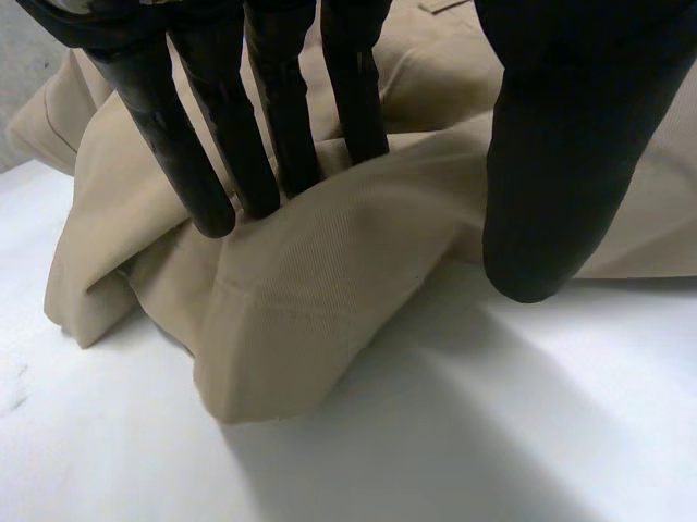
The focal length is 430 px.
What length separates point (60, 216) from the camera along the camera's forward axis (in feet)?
1.590

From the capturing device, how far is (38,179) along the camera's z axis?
57.4cm

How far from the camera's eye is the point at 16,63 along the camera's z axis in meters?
0.581
